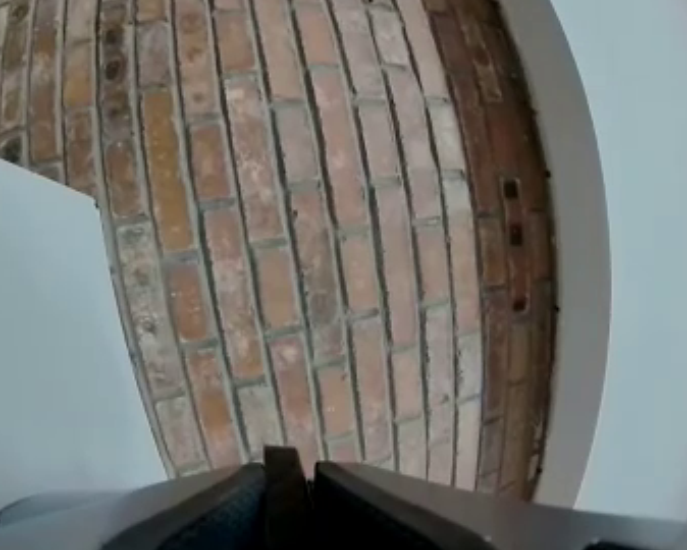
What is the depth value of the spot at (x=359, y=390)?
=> It's about 436 millimeters away.
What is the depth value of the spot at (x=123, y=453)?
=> It's about 258 millimeters away.
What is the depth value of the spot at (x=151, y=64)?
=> It's about 342 millimeters away.
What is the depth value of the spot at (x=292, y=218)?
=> It's about 402 millimeters away.
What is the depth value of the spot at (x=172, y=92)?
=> It's about 352 millimeters away.
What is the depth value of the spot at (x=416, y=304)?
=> It's about 458 millimeters away.
